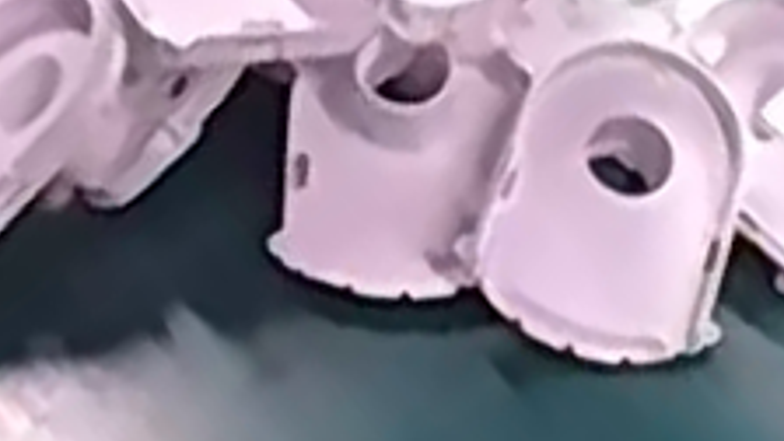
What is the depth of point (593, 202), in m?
0.556
